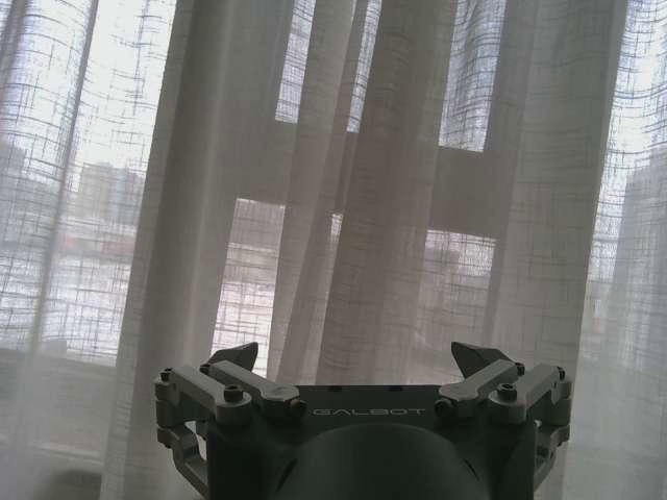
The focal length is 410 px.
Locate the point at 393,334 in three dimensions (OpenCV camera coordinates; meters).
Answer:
(0.064, 0.085, 0.450)

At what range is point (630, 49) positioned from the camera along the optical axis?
497 millimetres

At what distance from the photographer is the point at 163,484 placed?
45.8cm

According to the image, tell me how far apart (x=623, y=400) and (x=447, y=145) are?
35.3 centimetres

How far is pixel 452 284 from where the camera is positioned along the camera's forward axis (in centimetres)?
45.5

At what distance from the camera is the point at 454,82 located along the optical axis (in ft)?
1.54

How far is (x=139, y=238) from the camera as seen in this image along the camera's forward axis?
438 mm

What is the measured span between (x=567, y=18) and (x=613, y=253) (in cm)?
27.3

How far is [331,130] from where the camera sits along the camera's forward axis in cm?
48.5

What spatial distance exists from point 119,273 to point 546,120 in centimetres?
53.9

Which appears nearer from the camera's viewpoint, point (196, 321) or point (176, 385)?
point (176, 385)

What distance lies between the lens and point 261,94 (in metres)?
0.51

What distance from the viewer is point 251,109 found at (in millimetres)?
505

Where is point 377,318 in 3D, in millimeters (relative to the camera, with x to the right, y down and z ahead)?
(47, 67, 447)

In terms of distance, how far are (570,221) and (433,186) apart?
0.15 meters

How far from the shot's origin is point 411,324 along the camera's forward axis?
17.92 inches

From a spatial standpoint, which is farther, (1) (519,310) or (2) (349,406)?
(1) (519,310)

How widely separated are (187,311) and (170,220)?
105 millimetres

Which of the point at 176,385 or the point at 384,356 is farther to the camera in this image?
the point at 384,356

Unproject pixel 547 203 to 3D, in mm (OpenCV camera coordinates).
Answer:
(234, -59, 451)

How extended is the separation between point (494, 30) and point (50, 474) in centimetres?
72.5
